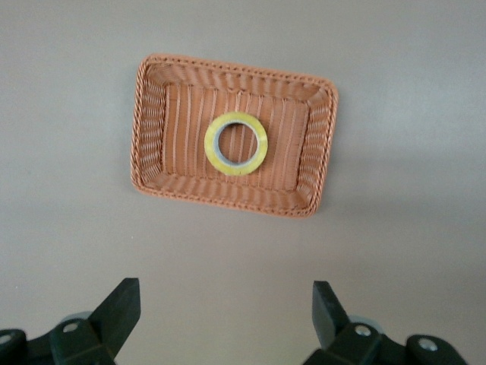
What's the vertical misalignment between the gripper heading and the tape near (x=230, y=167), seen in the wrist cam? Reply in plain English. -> The gripper-frame vertical offset from the gripper line to the tape near (x=230, y=167) comes out to 6 centimeters up.
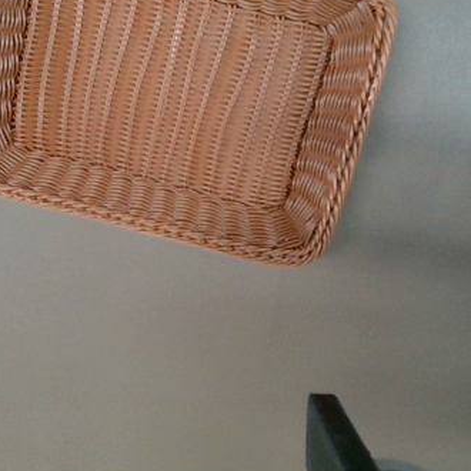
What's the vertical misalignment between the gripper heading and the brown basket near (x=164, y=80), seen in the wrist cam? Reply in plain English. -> The gripper-frame vertical offset from the gripper line to the brown basket near (x=164, y=80) comes out to 15 centimeters up.
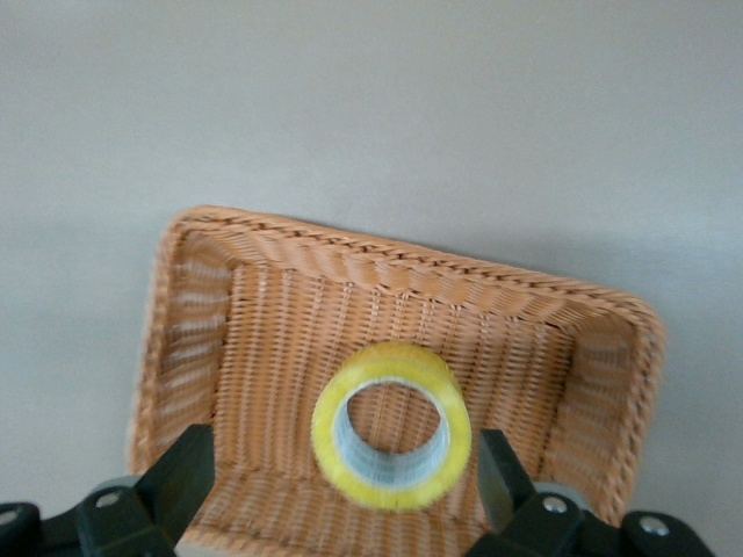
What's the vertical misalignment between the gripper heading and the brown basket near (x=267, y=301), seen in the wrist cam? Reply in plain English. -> The gripper-frame vertical offset from the gripper line to the brown basket near (x=267, y=301) comes out to 3 centimeters up.
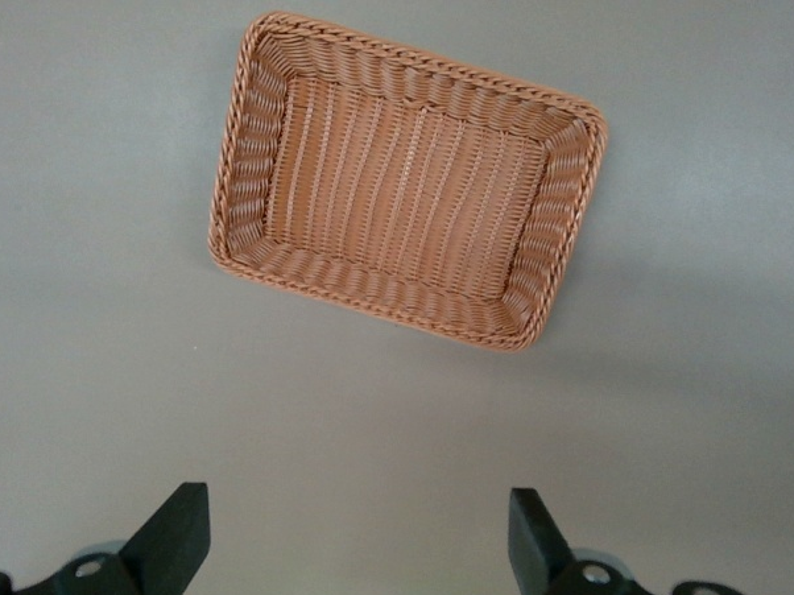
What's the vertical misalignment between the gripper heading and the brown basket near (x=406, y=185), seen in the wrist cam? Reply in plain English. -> The gripper-frame vertical offset from the gripper line to the brown basket near (x=406, y=185) comes out to 17 centimeters up.
